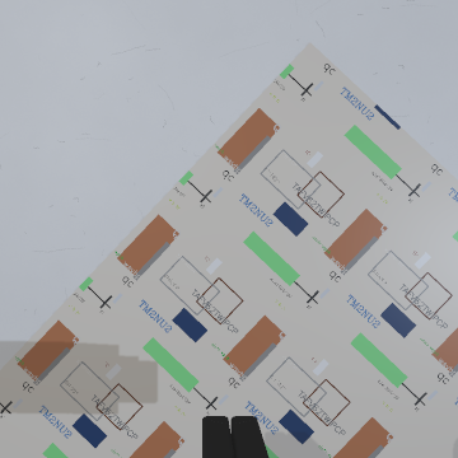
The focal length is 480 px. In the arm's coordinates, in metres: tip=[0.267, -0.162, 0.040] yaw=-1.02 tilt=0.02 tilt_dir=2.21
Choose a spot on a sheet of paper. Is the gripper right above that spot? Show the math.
Sheet of paper: pixel (305, 311)
Going straight down, the gripper lands at: (224, 385)
Offset right in the image ≈ 0.037 m
Offset up in the image ≈ 0.034 m
Image right, in the arm's axes = (cos(yaw), sin(yaw)) = (cos(-1.02), sin(-1.02)) = (0.523, -0.852)
Image up, in the arm's axes = (-sin(yaw), cos(yaw)) = (0.852, 0.523)
Move = offset right × image right + offset up × image up = 0.037 × (0.523, -0.852) + 0.034 × (0.852, 0.523) = (0.048, -0.014) m
Target = tip + move = (0.267, -0.162) + (0.048, -0.014) = (0.315, -0.176) m
Length of the move = √(0.048² + (-0.014)²) = 0.050 m
Lined up (within 0.02 m)? 0.050 ≥ 0.02, so no
